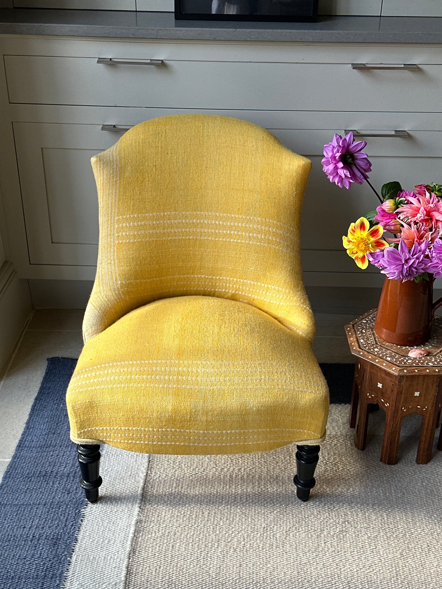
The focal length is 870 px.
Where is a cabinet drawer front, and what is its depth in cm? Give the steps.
Pixel: (59, 191)
Edge pixels: (55, 125), (64, 264)
Apparent size = √((64 - 55)² + (264 - 125)²) = 139 px
Physical size ≈ 39.1 cm
Depth = focal length · physical size / apparent size = 870 · 39.1 / 139 = 244.7 cm
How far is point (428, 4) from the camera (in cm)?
247.3
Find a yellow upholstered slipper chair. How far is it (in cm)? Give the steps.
Pixel: (199, 300)
Edge pixels: (196, 453), (202, 115)
Apparent size = √((202 - 196)² + (453 - 115)²) = 338 px
Physical size ≈ 78.3 cm
Depth = focal length · physical size / apparent size = 870 · 78.3 / 338 = 201.5 cm
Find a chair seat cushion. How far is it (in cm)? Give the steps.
Pixel: (197, 382)
Edge pixels: (72, 380), (324, 382)
Apparent size = √((324 - 72)² + (382 - 380)²) = 252 px
Physical size ≈ 53.4 cm
Depth = focal length · physical size / apparent size = 870 · 53.4 / 252 = 184.4 cm
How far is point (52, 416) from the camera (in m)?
2.238
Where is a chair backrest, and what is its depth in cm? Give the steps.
Pixel: (200, 220)
Edge pixels: (101, 218), (299, 222)
Apparent size = √((299 - 101)² + (222 - 218)²) = 198 px
Physical size ≈ 46.4 cm
Depth = focal length · physical size / apparent size = 870 · 46.4 / 198 = 203.9 cm
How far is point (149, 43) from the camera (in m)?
2.229
